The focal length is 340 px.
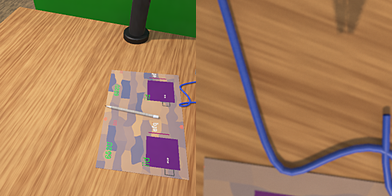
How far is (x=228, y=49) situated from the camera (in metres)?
0.19

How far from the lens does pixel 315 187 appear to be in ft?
0.67

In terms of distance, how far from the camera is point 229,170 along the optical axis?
20.8cm

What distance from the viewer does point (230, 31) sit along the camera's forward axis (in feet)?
0.60

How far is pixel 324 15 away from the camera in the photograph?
0.589 feet

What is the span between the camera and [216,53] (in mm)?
192

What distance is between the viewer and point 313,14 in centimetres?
18.0

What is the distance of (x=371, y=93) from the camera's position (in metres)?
0.19

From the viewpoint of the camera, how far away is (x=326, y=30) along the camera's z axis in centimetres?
18.1
